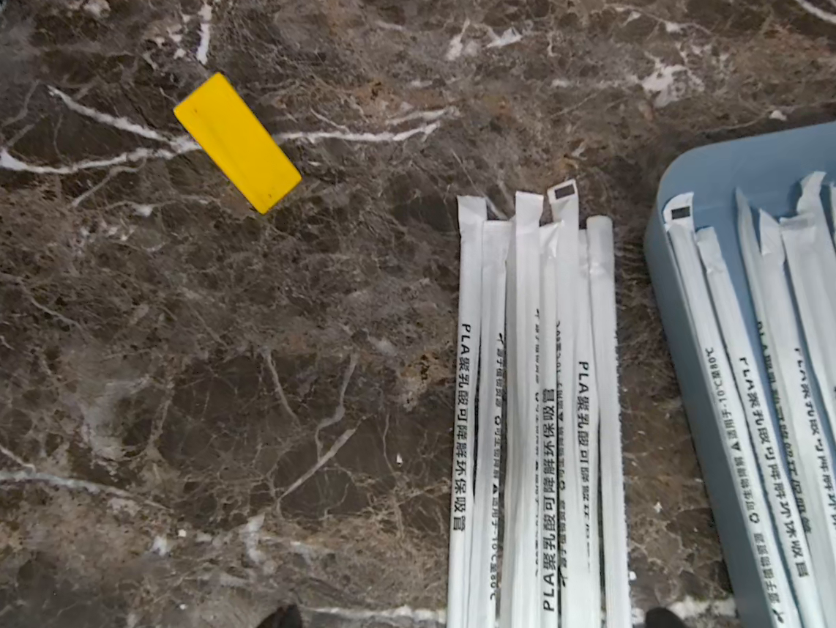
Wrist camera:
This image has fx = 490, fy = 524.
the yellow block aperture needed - 0.029 metres
